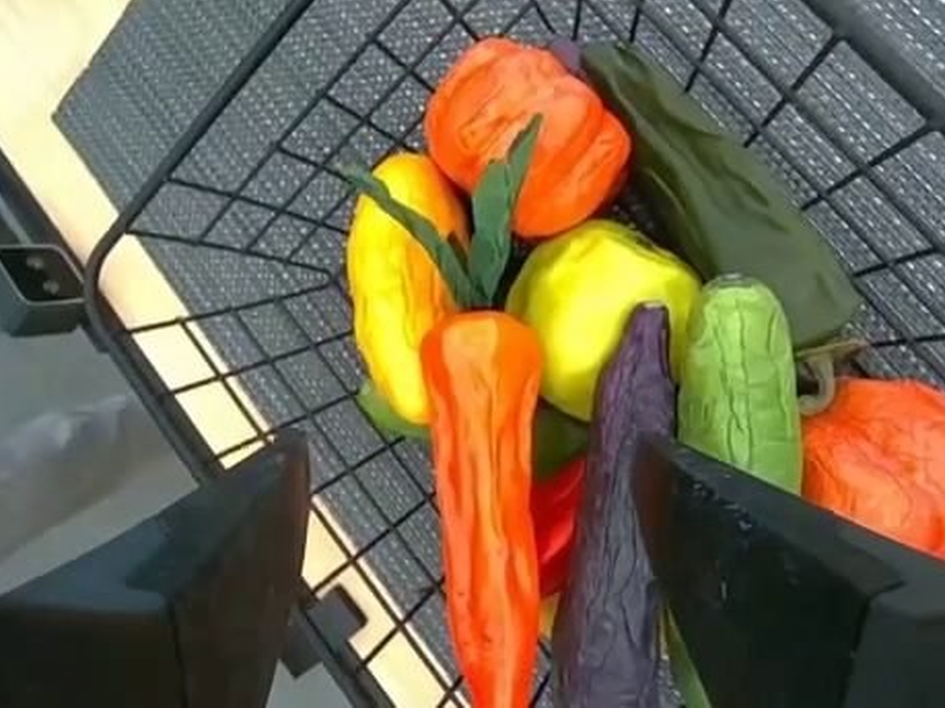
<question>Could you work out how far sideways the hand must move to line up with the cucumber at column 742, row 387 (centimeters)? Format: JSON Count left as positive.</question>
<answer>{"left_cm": -7.9}</answer>
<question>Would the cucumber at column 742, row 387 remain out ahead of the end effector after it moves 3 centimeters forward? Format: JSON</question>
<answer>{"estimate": true}</answer>
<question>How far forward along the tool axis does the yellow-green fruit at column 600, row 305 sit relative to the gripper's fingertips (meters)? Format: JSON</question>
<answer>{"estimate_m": 0.118}</answer>
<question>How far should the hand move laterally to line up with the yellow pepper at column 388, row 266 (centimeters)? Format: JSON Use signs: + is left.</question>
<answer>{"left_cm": 2.1}</answer>
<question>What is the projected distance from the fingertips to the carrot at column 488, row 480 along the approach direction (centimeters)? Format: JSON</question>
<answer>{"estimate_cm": 9.2}</answer>
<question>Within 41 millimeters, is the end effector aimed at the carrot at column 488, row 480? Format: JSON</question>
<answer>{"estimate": false}</answer>
